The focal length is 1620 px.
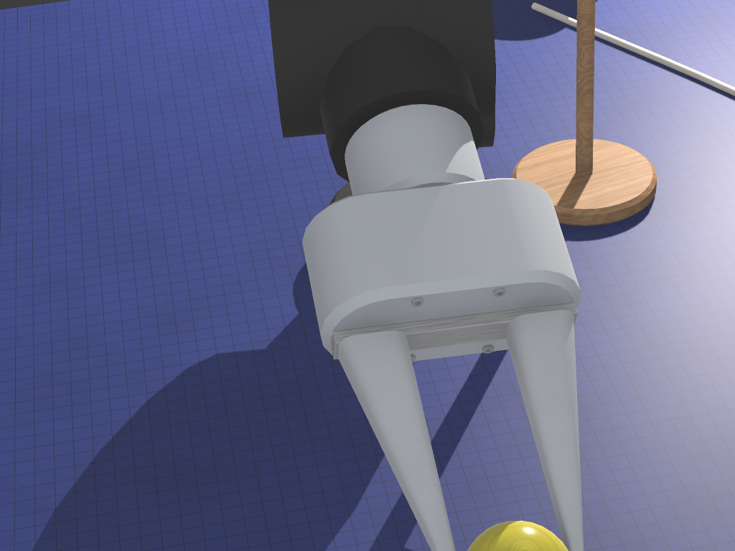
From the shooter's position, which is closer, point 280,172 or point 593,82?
point 593,82

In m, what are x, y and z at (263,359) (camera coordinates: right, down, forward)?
(-0.065, 0.053, 1.021)

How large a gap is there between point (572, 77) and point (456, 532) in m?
0.53

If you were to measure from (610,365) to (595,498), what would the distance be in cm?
12.0

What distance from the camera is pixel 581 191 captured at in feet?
3.71

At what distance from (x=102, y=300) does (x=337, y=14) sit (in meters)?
0.42

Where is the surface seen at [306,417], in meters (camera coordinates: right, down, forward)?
(-0.036, 0.085, 0.971)

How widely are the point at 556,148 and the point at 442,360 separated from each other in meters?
0.25

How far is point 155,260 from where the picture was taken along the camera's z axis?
1.12 m

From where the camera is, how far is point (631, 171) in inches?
45.30

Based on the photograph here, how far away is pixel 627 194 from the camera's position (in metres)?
1.13

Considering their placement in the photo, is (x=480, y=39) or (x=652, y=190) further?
(x=652, y=190)

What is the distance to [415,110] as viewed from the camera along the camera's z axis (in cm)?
70.1

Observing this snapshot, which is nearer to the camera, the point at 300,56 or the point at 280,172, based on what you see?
the point at 300,56

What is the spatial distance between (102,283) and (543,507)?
1.210ft

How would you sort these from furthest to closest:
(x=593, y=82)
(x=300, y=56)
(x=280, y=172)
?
(x=280, y=172)
(x=593, y=82)
(x=300, y=56)

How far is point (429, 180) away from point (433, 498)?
14.1 centimetres

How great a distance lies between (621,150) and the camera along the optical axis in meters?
1.18

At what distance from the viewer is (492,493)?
90.5 cm

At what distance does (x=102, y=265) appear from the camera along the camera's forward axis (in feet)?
3.68

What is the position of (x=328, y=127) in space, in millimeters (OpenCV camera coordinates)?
(-18, -66, 726)

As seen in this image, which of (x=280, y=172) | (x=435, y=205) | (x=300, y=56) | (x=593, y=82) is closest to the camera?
(x=435, y=205)

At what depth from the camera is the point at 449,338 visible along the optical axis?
66.8 cm
